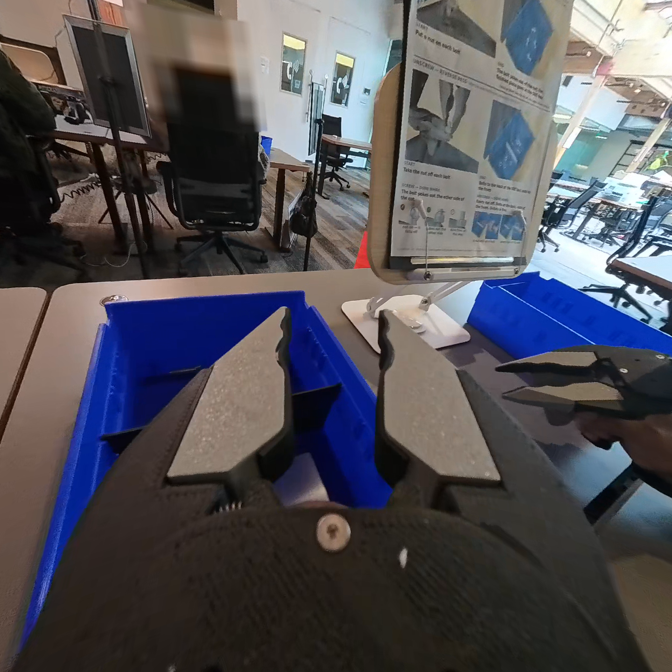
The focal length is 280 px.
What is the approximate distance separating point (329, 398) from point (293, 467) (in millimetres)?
80

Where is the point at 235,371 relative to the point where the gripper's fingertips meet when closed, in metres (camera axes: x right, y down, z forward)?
(-0.032, 0.026, -0.061)

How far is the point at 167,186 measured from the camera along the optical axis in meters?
1.68

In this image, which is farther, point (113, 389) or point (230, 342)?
point (230, 342)

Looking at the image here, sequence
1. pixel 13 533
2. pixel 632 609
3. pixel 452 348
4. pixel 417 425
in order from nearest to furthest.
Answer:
pixel 417 425 → pixel 13 533 → pixel 632 609 → pixel 452 348

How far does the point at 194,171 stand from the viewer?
1.58 m

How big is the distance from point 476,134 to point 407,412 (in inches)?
16.89

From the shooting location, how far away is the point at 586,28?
447.0cm

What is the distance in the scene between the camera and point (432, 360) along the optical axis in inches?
3.80

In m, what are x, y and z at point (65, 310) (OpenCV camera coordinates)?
(-0.387, -0.036, 0.403)

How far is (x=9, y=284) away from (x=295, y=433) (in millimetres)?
2093

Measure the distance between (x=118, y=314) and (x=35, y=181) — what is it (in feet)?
5.67

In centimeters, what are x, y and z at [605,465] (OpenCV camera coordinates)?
(35.6, 17.1, 37.2)

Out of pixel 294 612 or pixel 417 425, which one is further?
pixel 417 425

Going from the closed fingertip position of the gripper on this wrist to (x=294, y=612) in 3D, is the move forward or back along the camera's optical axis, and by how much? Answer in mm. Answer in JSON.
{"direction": "back", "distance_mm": 111}

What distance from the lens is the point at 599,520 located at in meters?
0.31

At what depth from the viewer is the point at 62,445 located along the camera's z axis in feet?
0.87

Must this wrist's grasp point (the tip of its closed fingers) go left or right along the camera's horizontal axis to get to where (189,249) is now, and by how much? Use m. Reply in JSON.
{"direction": "left", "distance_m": 1.148}

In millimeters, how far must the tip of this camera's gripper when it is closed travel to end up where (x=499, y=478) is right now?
108

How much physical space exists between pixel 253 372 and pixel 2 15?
5.56 metres

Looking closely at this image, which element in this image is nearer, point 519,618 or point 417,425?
point 519,618

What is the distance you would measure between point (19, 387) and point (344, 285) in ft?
1.68

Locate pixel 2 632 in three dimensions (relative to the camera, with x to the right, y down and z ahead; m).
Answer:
(-0.210, 0.186, 0.177)

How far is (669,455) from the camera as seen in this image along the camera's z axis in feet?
0.95

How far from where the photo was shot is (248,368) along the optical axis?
0.09 metres

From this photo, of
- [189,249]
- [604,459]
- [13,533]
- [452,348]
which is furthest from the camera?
[189,249]

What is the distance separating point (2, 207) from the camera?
127.9 centimetres
